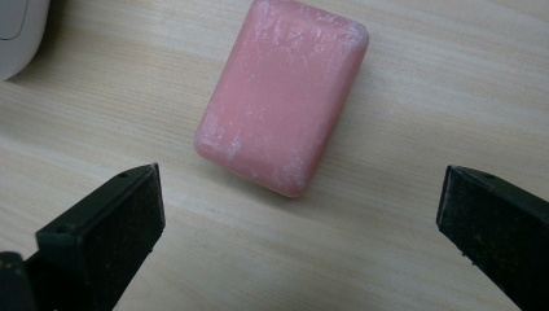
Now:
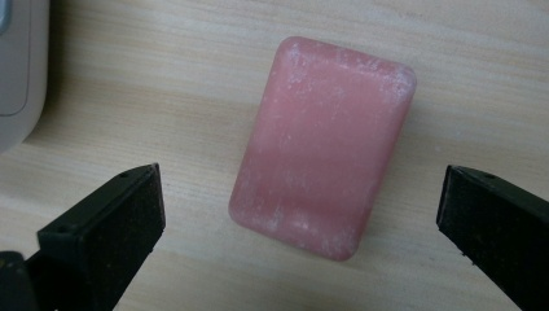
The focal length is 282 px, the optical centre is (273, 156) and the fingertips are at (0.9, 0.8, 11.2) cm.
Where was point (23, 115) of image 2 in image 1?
[20, 42]
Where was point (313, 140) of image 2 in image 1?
[273, 79]
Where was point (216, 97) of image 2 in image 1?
[199, 54]
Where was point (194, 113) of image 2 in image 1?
[177, 67]
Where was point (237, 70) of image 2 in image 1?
[220, 31]
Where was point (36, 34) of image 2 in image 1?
out of view
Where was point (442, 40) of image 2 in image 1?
[400, 18]
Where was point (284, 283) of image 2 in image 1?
[241, 229]
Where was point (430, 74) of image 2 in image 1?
[387, 45]
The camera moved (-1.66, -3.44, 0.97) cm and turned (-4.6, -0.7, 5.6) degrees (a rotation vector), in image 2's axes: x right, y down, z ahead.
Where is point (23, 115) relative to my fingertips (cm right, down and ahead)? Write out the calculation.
Match in image 1: (20, 42)
Lens distortion: small
With the camera's turn undone = (20, 42) rotated by (4.6, 0.7, -5.6) degrees = (7, 42)
Disparity in y = 42 - 115 = -73 px
Pixels from centre = 42 - 156 = -114 px
Depth = (focal length · move down - pixels from centre · move ahead) / disparity = (282 · (-3.44) - (-114) · 0.97) / (-73) = (-970.08 - (-110.58)) / (-73) = -859.5 / (-73) = 11.8 cm
Right of the camera = (x - centre x) · depth / focal length = (23 - 273) · 11.8 / 282 = -10.5 cm
Down from the camera = (y - centre y) · depth / focal length = (115 - 156) · 11.8 / 282 = -1.7 cm
From the fingertips = (right, down, depth) - fingertips = (-10.5, -1.7, 11.8) - (0.9, 0.8, 11.2) = (-11.4, -2.5, 0.6) cm
Between the fingers? no
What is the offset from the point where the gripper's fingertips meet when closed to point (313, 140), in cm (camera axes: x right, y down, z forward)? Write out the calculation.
Match in image 1: (273, 79)
Lens distortion: small
With the camera's turn undone = (273, 79) rotated by (4.6, 0.7, -5.6) degrees = (268, 54)
Disparity in y = 54 - 140 = -86 px
Pixels from centre = 54 - 156 = -102 px
Depth = (focal length · move down - pixels from centre · move ahead) / disparity = (282 · (-3.44) - (-102) · 0.97) / (-86) = (-970.08 - (-98.94)) / (-86) = -871.14 / (-86) = 10.1 cm
Right of the camera = (x - centre x) · depth / focal length = (313 - 273) · 10.1 / 282 = 1.4 cm
Down from the camera = (y - centre y) · depth / focal length = (140 - 156) · 10.1 / 282 = -0.6 cm
From the fingertips = (right, down, depth) - fingertips = (1.4, -0.6, 10.1) - (0.9, 0.8, 11.2) = (0.5, -1.4, -1.1) cm
Between the fingers? maybe
